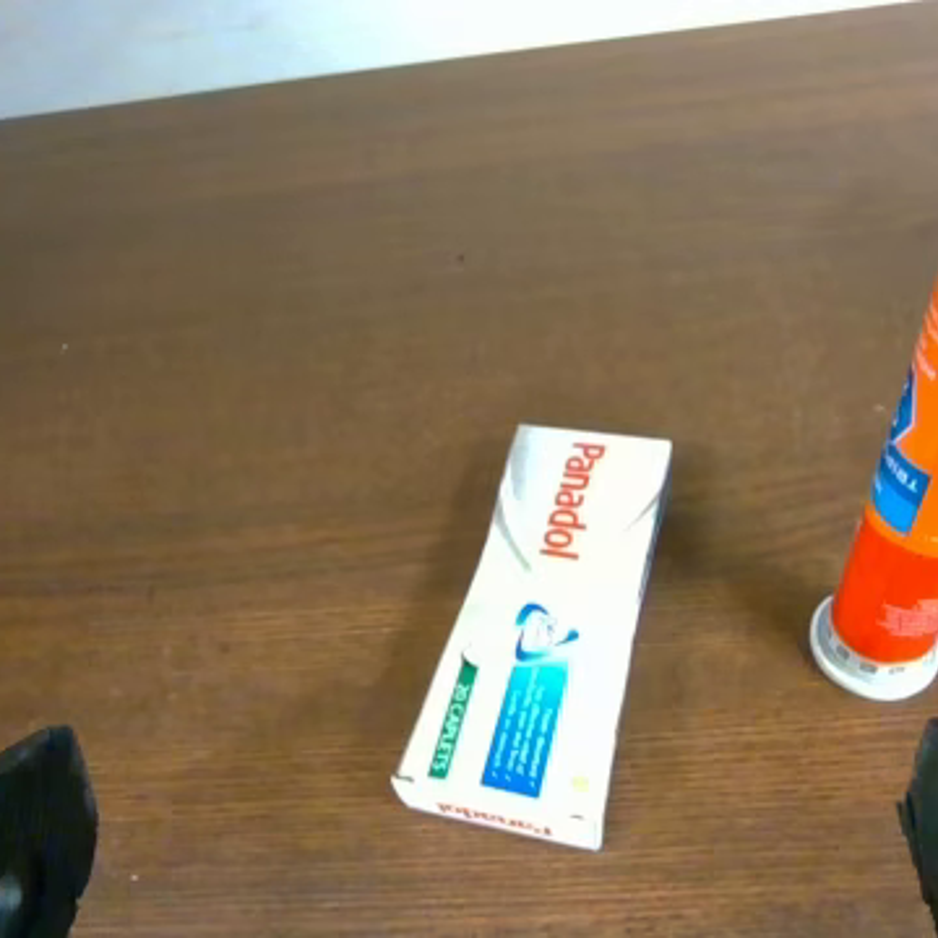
Operator: To pick up the white pill box, how wide is it across, in meters?
Robot: It's about 0.046 meters across.
